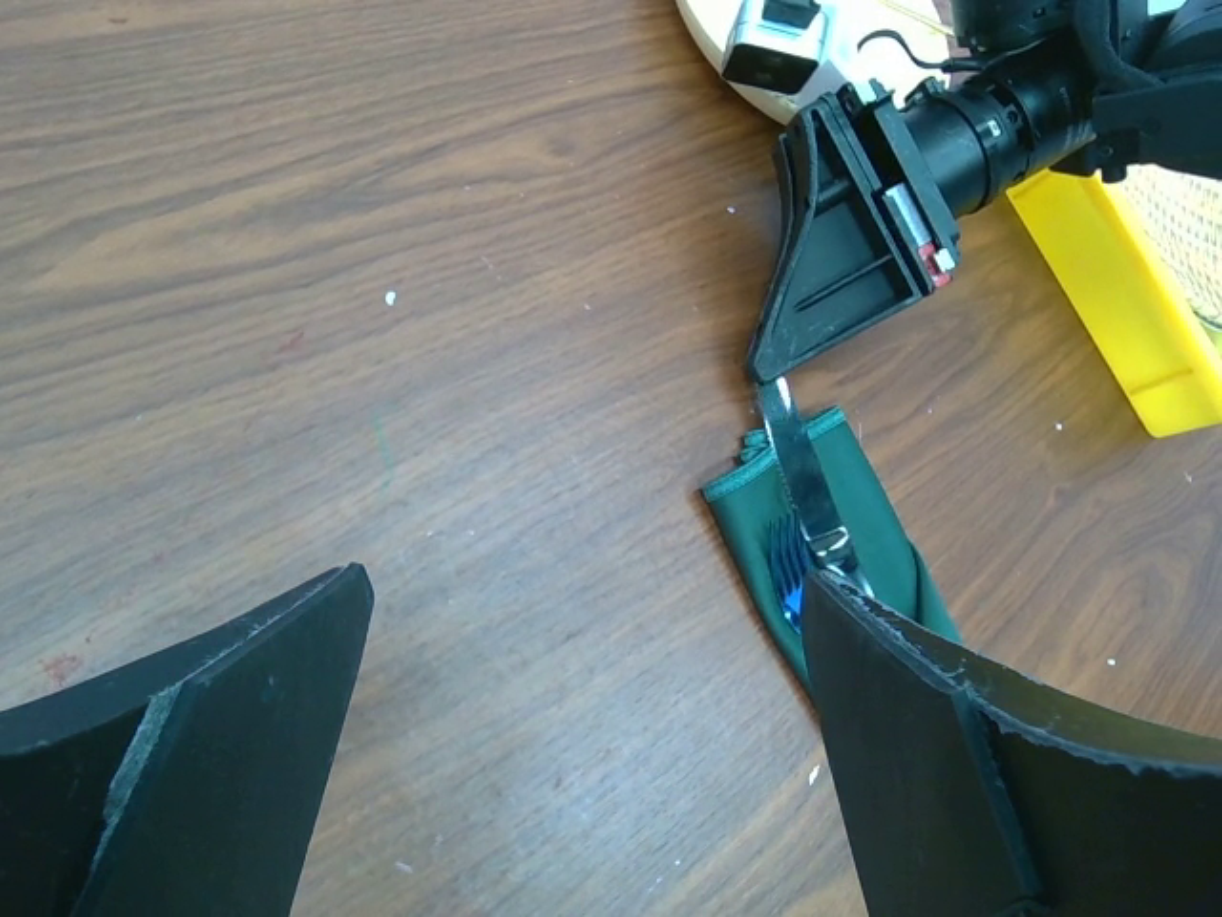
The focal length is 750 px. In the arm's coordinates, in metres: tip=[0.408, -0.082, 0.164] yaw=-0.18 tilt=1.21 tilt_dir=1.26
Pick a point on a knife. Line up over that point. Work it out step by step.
Knife: pixel (804, 470)
Spot straight below the gripper: (458, 654)
Gap right in the image ≈ 0.152 m
Gap up in the image ≈ 0.088 m
Image right, in the arm's axes = (cos(yaw), sin(yaw)) = (cos(-0.18), sin(-0.18)) = (0.984, -0.179)
Image up, in the arm's axes = (-sin(yaw), cos(yaw)) = (0.179, 0.984)
Move = gap right × image right + gap up × image up = 0.152 × (0.984, -0.179) + 0.088 × (0.179, 0.984) = (0.165, 0.059) m
Target = tip + move = (0.408, -0.082) + (0.165, 0.059) = (0.573, -0.023) m
Distance to move = √(0.165² + 0.059²) = 0.175 m
Lined up before the move (within 0.02 m)? 0.175 ≥ 0.02, so no
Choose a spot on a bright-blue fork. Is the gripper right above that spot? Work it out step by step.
Bright-blue fork: pixel (783, 572)
Spot straight below the gripper: (458, 654)
Gap right in the image ≈ 0.138 m
Gap up in the image ≈ 0.039 m
Image right, in the arm's axes = (cos(yaw), sin(yaw)) = (cos(-0.18), sin(-0.18)) = (0.984, -0.179)
Image up, in the arm's axes = (-sin(yaw), cos(yaw)) = (0.179, 0.984)
Move = gap right × image right + gap up × image up = 0.138 × (0.984, -0.179) + 0.039 × (0.179, 0.984) = (0.143, 0.014) m
Target = tip + move = (0.408, -0.082) + (0.143, 0.014) = (0.551, -0.068) m
Distance to move = √(0.143² + 0.014²) = 0.144 m
Lined up (within 0.02 m)? 0.144 ≥ 0.02, so no
